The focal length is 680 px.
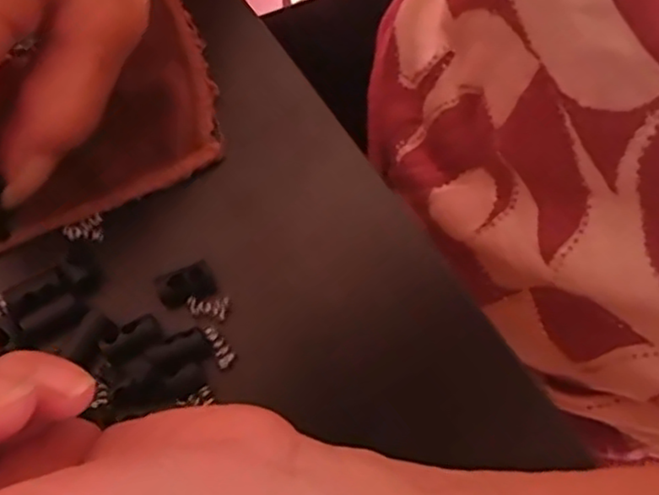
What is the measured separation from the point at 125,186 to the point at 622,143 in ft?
0.523

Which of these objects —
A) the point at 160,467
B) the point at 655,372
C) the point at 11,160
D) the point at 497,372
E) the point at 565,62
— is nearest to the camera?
the point at 160,467

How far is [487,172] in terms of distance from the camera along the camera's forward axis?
30.6 cm

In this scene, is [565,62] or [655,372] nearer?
[565,62]

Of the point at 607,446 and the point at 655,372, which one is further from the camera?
the point at 607,446

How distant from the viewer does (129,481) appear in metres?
0.120

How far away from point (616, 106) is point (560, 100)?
27 mm

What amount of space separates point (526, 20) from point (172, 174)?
131 mm

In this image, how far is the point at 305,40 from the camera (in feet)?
1.774

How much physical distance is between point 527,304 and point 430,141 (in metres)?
0.096

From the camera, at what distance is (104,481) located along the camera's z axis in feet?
0.388

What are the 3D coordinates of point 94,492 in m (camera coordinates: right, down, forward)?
(-0.041, 0.042, 0.115)

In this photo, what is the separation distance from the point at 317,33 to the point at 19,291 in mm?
384

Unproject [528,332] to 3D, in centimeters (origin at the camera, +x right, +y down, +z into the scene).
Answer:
(9.0, 3.9, 31.2)

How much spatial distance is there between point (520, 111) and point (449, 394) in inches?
8.56

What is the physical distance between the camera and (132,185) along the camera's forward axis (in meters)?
0.229

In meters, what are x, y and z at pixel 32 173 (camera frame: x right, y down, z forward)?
(-0.088, -0.022, 0.198)

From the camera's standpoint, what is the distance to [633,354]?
0.262 m

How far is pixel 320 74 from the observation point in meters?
0.554

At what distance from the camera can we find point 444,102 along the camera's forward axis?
336mm

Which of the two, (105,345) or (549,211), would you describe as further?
(549,211)

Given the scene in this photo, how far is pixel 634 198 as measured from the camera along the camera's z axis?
215 millimetres

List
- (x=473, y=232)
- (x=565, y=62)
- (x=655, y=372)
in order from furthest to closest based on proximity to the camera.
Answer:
(x=473, y=232)
(x=655, y=372)
(x=565, y=62)
